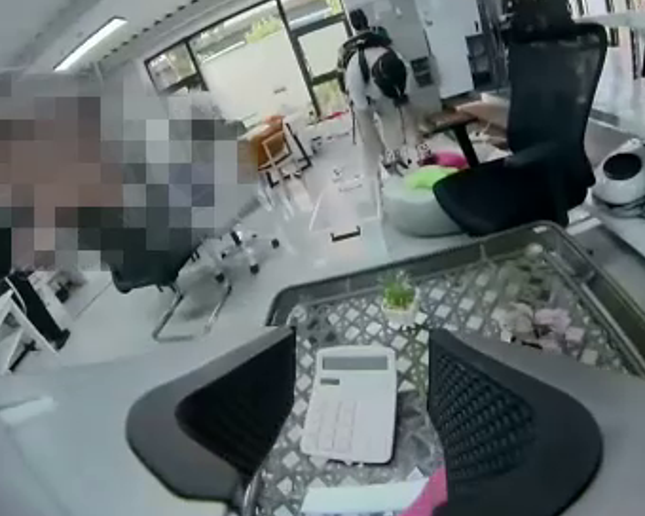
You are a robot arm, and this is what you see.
does the calculator located at (351, 406) sit further than 3 feet away from the lens No
If I'm looking through this camera, how far away is the surface at (452, 112)? About 10.1 feet
Does the camera see the surface at (370, 12) at a greater distance than the surface at (306, 103)? No
What depth does the camera see the surface at (520, 260) at? About 1.5 feet
how far away is the surface at (353, 0) from the camera in this shot About 9.6 feet
What's the 3D distance the surface at (452, 112) to the calculator located at (351, 406)? About 12.3 feet
Between the surface at (306, 103) and the surface at (520, 260), what's the distance? About 14.7 feet
Is the surface at (587, 241) farther from the camera than the surface at (475, 27), or is it the other way around? The surface at (475, 27)
